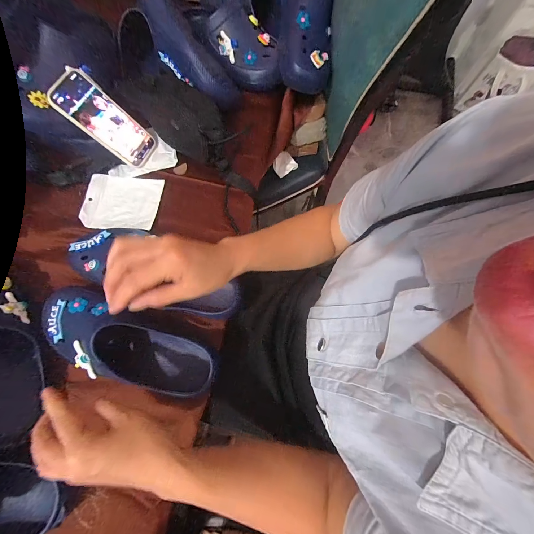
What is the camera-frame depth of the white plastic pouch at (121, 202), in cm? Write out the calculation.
Edge pixels: (82, 202), (160, 202)
Real size parallel to the image plane ≈ 15.5 cm
Apparent size = 160 − 82 = 78 px
Focal length ≈ 250 px
Depth = focal length × real size ÷ apparent size = 250 × 15.5 ÷ 78 = 49.7 cm
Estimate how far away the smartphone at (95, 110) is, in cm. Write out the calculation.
Edge pixels: (56, 80), (152, 154)
Real size parallel to the image plane ≈ 23.2 cm
Apparent size = √((152 − 56)² + (154 − 80)²) = 121 px
Depth = focal length × real size ÷ apparent size = 250 × 23.2 ÷ 121 = 47.9 cm
